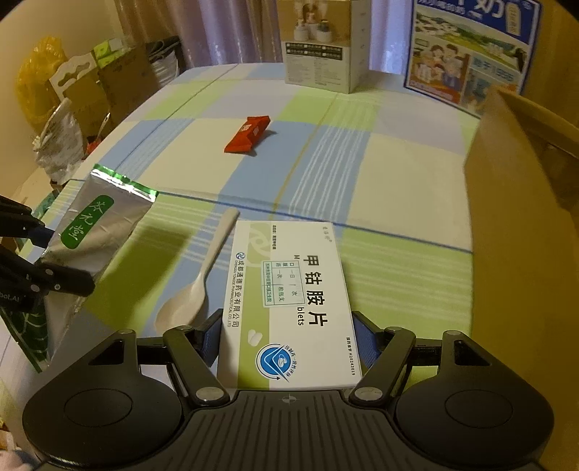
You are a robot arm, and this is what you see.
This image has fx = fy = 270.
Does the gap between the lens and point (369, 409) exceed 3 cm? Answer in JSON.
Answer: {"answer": true}
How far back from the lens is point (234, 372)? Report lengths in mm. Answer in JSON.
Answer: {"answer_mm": 108}
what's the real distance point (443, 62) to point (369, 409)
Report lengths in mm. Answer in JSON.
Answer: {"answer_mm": 531}
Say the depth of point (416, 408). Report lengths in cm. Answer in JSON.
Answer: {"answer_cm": 4.9}
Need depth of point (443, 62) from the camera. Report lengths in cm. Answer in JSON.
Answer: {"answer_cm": 33.5}
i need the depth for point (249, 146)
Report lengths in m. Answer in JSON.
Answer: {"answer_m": 0.321}
